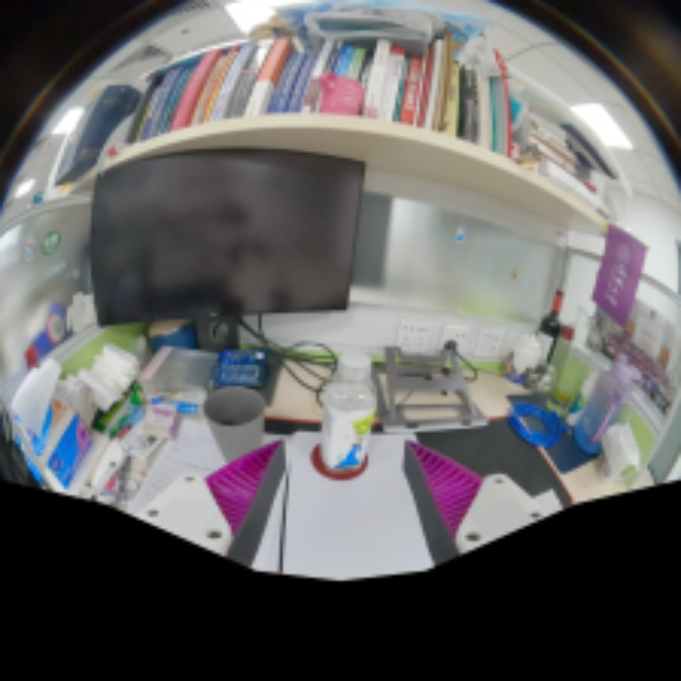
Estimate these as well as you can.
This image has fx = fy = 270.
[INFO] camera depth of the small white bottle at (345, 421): 30.9 cm
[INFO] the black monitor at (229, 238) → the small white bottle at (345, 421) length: 36.8 cm
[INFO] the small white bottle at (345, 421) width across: 6.3 cm
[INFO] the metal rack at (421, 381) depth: 53.9 cm
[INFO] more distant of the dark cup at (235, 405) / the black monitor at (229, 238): The black monitor
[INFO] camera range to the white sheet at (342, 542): 25.2 cm
